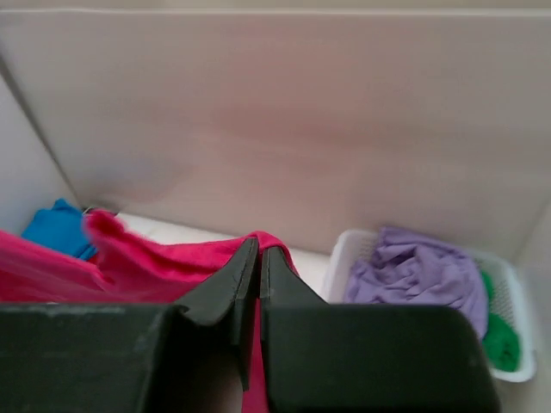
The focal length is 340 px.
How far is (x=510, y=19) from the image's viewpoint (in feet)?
1.446

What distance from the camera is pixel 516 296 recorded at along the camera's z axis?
628 millimetres

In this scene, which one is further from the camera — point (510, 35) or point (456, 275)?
point (456, 275)

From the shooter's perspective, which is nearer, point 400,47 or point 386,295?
point 400,47

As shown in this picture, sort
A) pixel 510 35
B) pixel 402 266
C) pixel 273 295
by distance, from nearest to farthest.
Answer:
1. pixel 273 295
2. pixel 510 35
3. pixel 402 266

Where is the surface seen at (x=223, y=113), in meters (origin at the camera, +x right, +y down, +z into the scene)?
(-0.105, -0.198, 0.675)

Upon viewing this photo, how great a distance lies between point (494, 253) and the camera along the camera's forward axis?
695 mm

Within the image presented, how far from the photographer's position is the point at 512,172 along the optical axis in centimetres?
57.4

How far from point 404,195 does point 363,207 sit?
0.290ft

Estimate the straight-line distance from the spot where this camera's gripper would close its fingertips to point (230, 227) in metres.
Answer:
0.769

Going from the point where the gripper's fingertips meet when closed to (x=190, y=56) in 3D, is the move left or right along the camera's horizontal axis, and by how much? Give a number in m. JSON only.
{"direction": "left", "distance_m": 0.151}

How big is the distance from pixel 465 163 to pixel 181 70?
0.550 metres

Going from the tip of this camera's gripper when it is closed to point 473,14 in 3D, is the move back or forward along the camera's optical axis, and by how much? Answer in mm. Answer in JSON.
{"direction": "forward", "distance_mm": 301}

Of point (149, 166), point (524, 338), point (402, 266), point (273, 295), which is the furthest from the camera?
point (149, 166)

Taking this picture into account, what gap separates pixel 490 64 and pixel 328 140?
0.276m

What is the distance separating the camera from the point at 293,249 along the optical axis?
882mm

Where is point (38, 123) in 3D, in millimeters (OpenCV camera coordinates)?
(-626, -233, 879)

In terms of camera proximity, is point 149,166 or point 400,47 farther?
point 149,166

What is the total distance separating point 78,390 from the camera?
0.100 feet

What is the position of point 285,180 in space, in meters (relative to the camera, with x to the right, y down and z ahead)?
(0.021, -0.069, 0.741)

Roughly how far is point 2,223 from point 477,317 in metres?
1.143

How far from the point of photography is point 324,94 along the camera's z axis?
0.586 meters

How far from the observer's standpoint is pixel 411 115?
563 mm

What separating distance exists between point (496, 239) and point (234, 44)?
62.8cm

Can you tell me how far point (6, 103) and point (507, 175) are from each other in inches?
44.97

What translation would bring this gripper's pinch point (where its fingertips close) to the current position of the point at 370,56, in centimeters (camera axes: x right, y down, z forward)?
(15.5, -26.0, 37.4)

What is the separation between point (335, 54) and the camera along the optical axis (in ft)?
1.767
